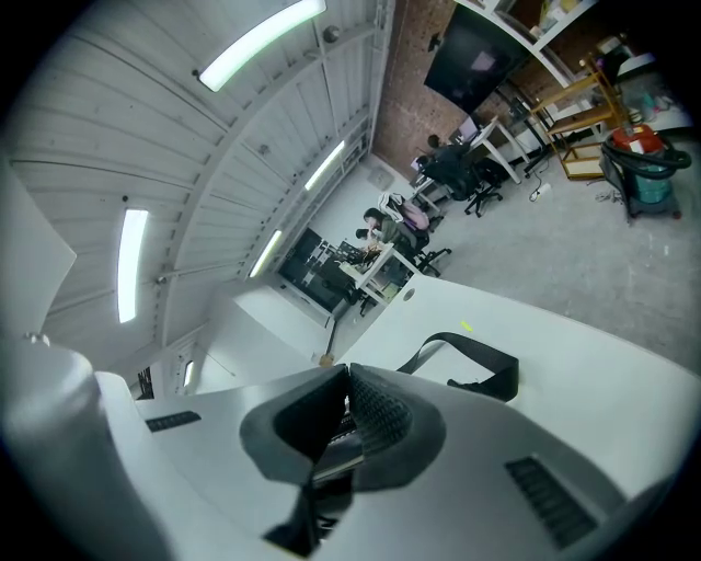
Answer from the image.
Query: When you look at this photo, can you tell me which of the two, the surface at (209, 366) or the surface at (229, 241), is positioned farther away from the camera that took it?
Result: surface at (209, 366)
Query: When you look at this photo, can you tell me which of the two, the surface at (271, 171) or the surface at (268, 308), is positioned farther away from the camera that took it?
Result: surface at (268, 308)
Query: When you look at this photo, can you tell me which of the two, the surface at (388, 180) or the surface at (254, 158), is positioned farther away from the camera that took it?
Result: surface at (388, 180)
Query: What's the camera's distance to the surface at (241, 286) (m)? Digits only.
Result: 3.46
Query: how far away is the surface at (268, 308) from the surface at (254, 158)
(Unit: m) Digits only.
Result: 2.93
